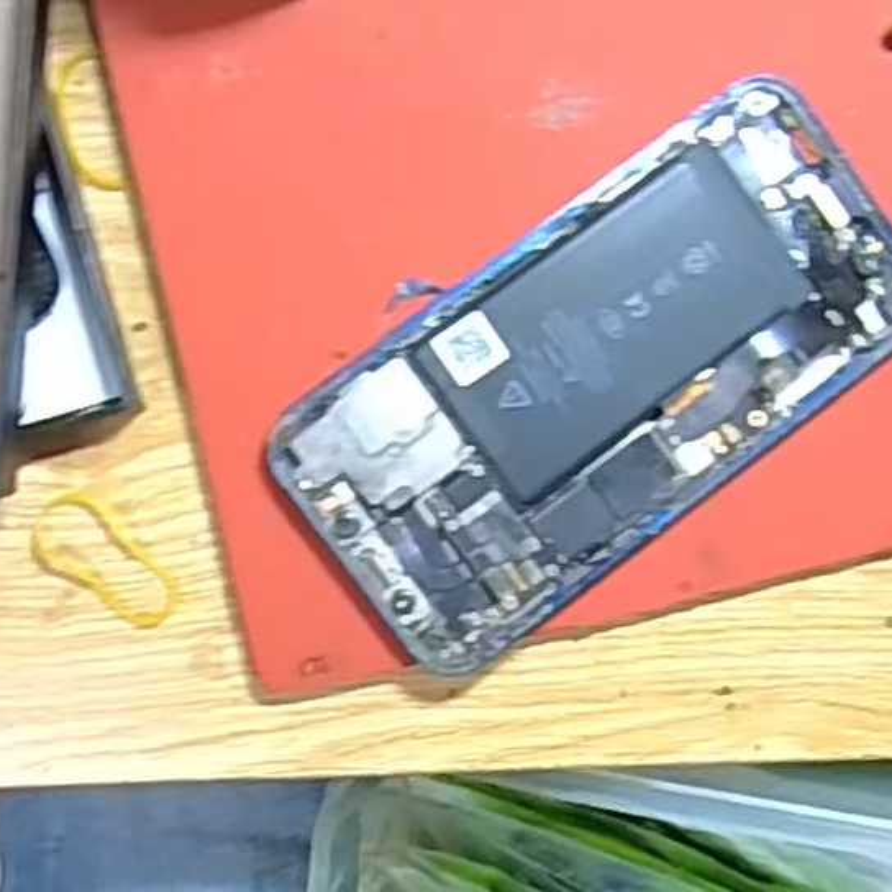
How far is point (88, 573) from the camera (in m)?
0.263
